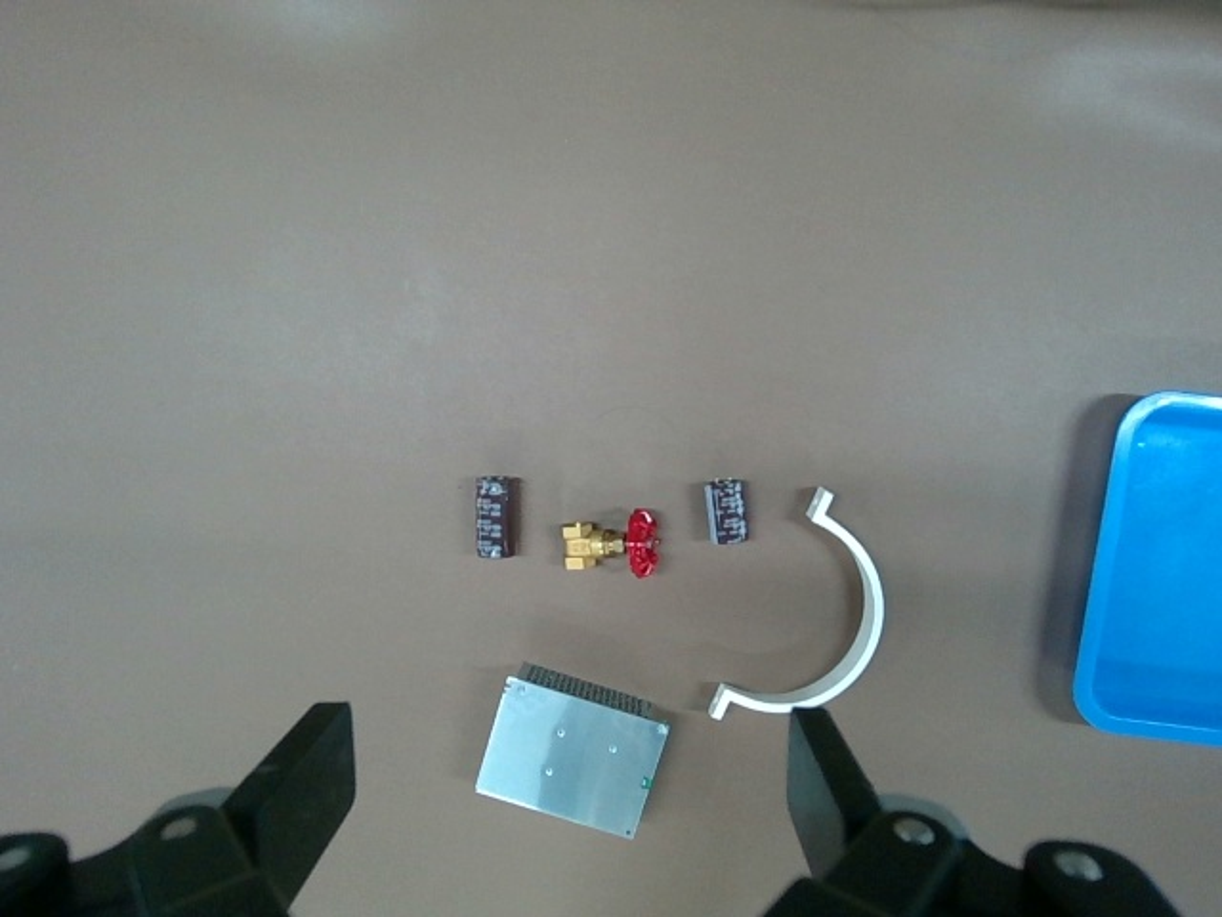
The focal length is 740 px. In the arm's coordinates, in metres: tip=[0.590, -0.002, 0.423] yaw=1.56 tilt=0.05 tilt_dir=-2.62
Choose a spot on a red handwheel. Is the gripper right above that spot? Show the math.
Red handwheel: pixel (642, 539)
Where the gripper would land: (619, 520)
Error right in the picture: about 0.018 m
Error up in the picture: about -0.009 m
Picture right, in the arm's axes = (cos(yaw), sin(yaw)) = (cos(1.56), sin(1.56)) = (0.011, 1.000)
Picture up, in the arm's axes = (-sin(yaw), cos(yaw)) = (-1.000, 0.011)
Move = error right * picture right + error up * picture up = 0.018 * (0.011, 1.000) + (-0.009) * (-1.000, 0.011) = (0.009, 0.018) m
New position = tip + move = (0.590, -0.002) + (0.009, 0.018) = (0.599, 0.016) m
Distance to move = sqrt(0.009^2 + 0.018^2) = 0.02012 m
Lined up (within 0.02 m)? 0.02012 >= 0.02, so no
